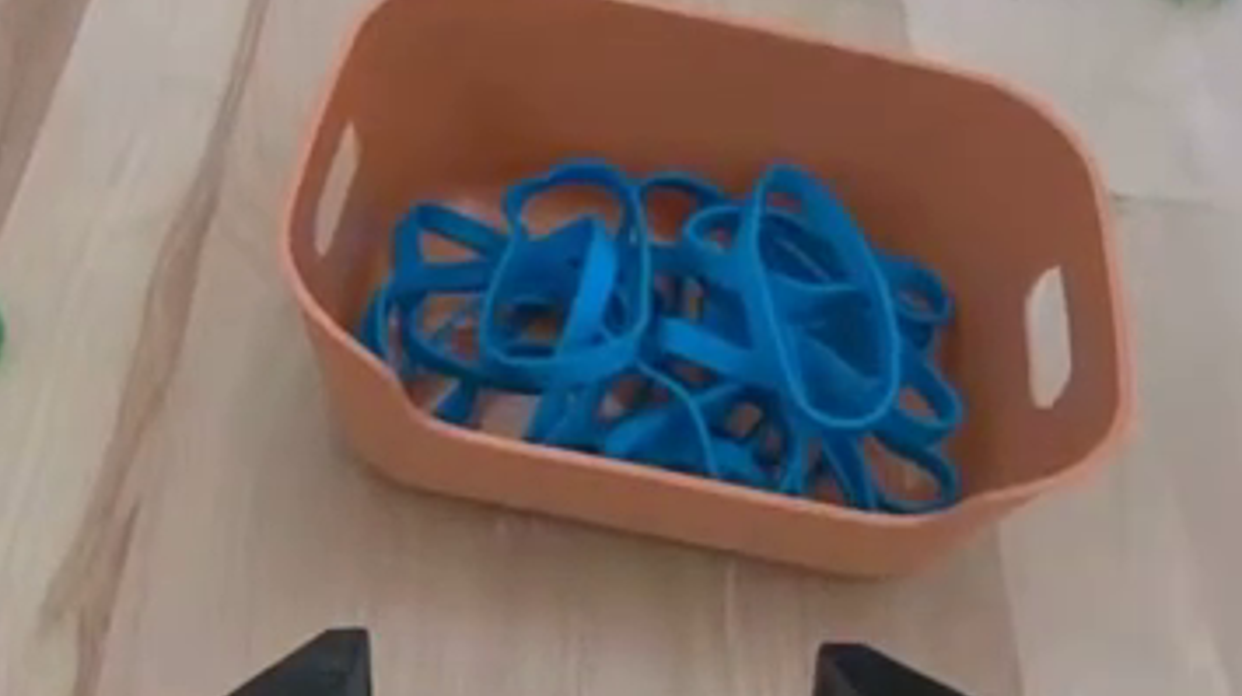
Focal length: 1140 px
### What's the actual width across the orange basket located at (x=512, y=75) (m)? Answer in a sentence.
The width across the orange basket located at (x=512, y=75) works out to 0.110 metres.

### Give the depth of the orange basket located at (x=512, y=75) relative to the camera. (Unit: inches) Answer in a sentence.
In camera coordinates, the orange basket located at (x=512, y=75) has a depth of 9.9 inches.

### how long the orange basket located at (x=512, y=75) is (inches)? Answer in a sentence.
The longest visible dimension of the orange basket located at (x=512, y=75) is 6.1 inches.

